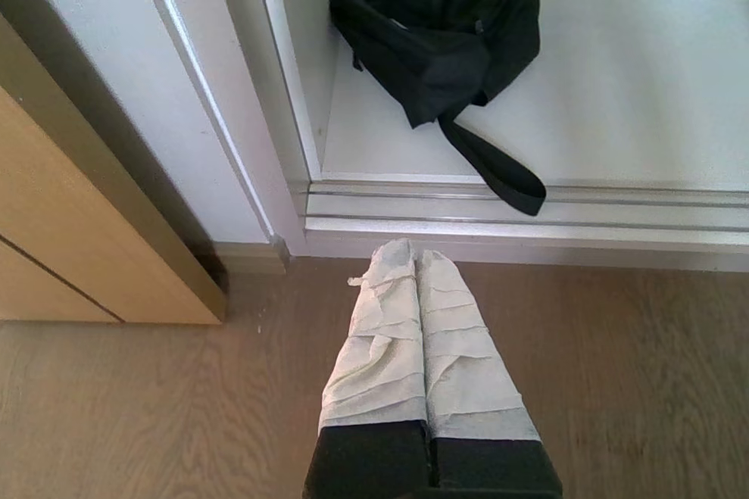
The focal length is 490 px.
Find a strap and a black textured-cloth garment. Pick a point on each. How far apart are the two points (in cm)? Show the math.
Strap: pixel (512, 180), depth: about 72.9 cm
Black textured-cloth garment: pixel (444, 50), depth: about 71.3 cm
Difference across the image: about 21.3 cm
Depth difference = 72.9 - 71.3 = 1.6 cm
Straight-line distance = sqrt(difference across the image^2 + depth difference^2) = sqrt(21.3^2 + 1.6^2) = 21.4 cm
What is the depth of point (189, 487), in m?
0.66
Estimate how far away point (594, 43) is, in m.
0.84
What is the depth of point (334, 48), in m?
0.82
